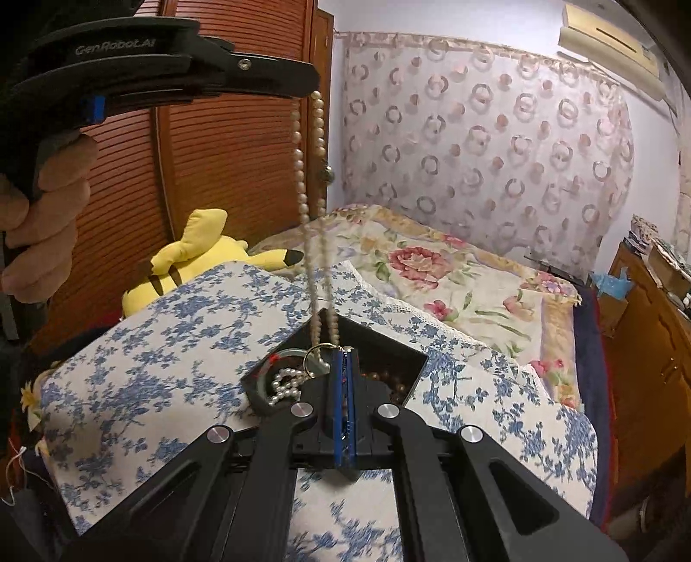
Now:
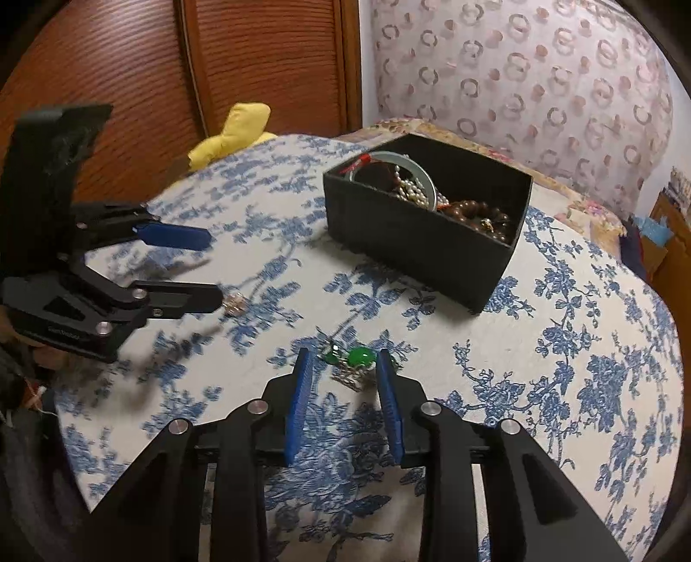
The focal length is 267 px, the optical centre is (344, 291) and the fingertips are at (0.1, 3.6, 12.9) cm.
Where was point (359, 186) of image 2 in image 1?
[260, 397]
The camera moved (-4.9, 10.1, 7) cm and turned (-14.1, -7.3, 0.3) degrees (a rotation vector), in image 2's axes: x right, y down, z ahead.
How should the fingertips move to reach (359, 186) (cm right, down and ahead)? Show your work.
In image 1: (260, 397)
Lens distortion: too large to triangulate
Depth by eye ≈ 15.2 cm
Right of the camera ≈ 0.9 cm
Down from the camera ≈ -6.4 cm
Offset = (right, down, depth) − fingertips = (0.9, -6.4, 15.2) − (0.1, 3.6, 12.9) = (0.8, -10.0, 2.3) cm
Between the fingers? no
